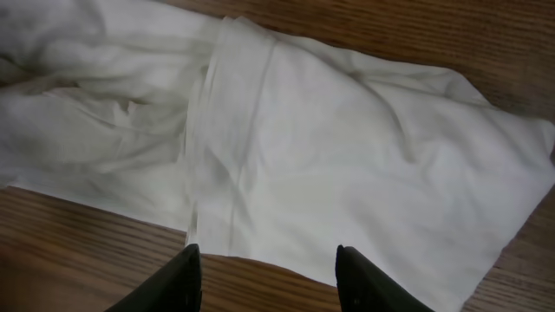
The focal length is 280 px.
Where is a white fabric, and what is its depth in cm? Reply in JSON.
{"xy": [409, 177], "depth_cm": 17.0}
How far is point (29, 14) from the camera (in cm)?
20.4
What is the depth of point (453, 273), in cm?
18.9
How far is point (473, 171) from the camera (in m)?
0.158
